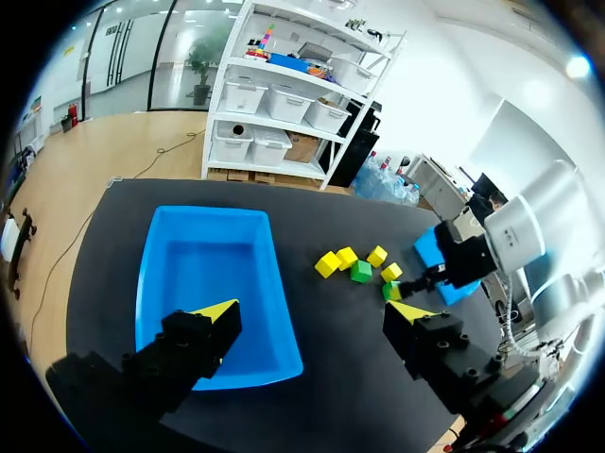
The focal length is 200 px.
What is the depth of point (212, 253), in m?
0.283
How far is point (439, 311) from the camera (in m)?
0.398
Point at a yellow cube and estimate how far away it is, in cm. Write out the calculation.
Position in the image: (331, 261)
Edge pixels: (319, 272), (336, 256)
Size in pixels = √((336 − 319)² + (272 − 256)²) = 23 px
True size ≈ 4.1 cm
Distance from the camera = focal length × true size / size in pixels = 200 × 4.1 / 23 = 35.7 cm
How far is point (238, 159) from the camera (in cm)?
139.9
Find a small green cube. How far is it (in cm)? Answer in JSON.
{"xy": [360, 269], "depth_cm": 35.4}
